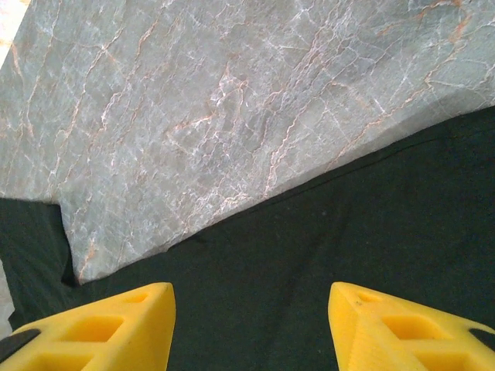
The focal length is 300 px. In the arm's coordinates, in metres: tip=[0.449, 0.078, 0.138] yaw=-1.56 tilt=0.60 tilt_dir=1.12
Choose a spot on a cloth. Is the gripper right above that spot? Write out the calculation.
Cloth: pixel (397, 223)
Spot straight below the gripper: (347, 207)
Error right in the image ≈ 0.030 m
Error up in the image ≈ -0.006 m
Image right, in the arm's axes = (cos(yaw), sin(yaw)) = (cos(-1.56), sin(-1.56)) = (0.011, -1.000)
Image up, in the arm's axes = (-sin(yaw), cos(yaw)) = (1.000, 0.011)
Move = error right × image right + error up × image up = 0.030 × (0.011, -1.000) + (-0.006) × (1.000, 0.011) = (-0.006, -0.030) m
New position = tip + move = (0.449, 0.078) + (-0.006, -0.030) = (0.443, 0.048) m
Length of the move = √((-0.006)² + (-0.030)²) = 0.031 m
Lined up (within 0.02 m)? 0.031 ≥ 0.02, so no
